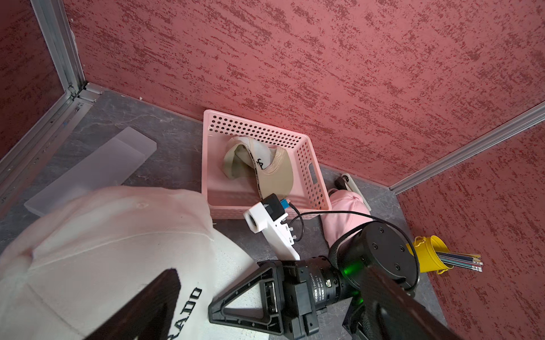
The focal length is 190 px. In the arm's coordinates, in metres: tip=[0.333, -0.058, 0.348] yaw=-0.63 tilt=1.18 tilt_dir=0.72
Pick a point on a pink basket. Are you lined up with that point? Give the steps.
Pink basket: at (224, 191)
Going straight down, the gripper lands at: (182, 311)
Gap right in the image ~ 0.039 m
Gap up in the image ~ 0.234 m
Image right, in the arm's axes = (cos(yaw), sin(yaw)) = (cos(-0.63), sin(-0.63)) = (0.808, -0.589)
Image up, in the arm's axes = (-sin(yaw), cos(yaw)) = (0.589, 0.808)
Move = gap right * image right + gap up * image up = 0.039 * (0.808, -0.589) + 0.234 * (0.589, 0.808) = (0.169, 0.166) m
Goal = tip + move = (0.333, -0.058) + (0.169, 0.166) = (0.502, 0.108) m
Distance to move = sqrt(0.169**2 + 0.166**2) = 0.237 m
Lined up (within 0.02 m)? 0.237 >= 0.02, so no
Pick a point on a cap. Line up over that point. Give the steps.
Cap: at (250, 159)
Going straight down, the gripper lands at: (182, 311)
Gap right in the image ~ 0.078 m
Gap up in the image ~ 0.297 m
Image right, in the arm's axes = (cos(yaw), sin(yaw)) = (cos(-0.63), sin(-0.63)) = (0.808, -0.589)
Image up, in the arm's axes = (-sin(yaw), cos(yaw)) = (0.589, 0.808)
Move = gap right * image right + gap up * image up = 0.078 * (0.808, -0.589) + 0.297 * (0.589, 0.808) = (0.238, 0.194) m
Goal = tip + move = (0.333, -0.058) + (0.238, 0.194) = (0.571, 0.136) m
Distance to move = sqrt(0.238**2 + 0.194**2) = 0.307 m
Already lined up (within 0.02 m)? 0.307 >= 0.02, so no
